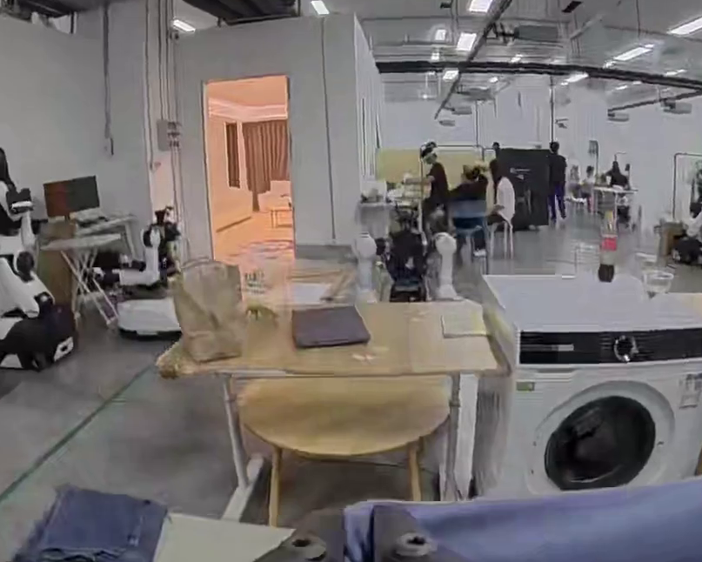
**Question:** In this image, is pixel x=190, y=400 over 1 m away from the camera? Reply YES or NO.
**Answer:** YES

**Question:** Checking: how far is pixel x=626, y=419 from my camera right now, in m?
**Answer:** 1.24 m

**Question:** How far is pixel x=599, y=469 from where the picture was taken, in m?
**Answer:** 1.30 m

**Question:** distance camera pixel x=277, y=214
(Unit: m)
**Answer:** 6.75 m

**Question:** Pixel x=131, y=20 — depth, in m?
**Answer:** 5.06 m

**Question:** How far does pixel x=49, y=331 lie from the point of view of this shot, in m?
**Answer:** 3.00 m

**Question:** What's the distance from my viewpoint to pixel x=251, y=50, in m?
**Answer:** 5.71 m

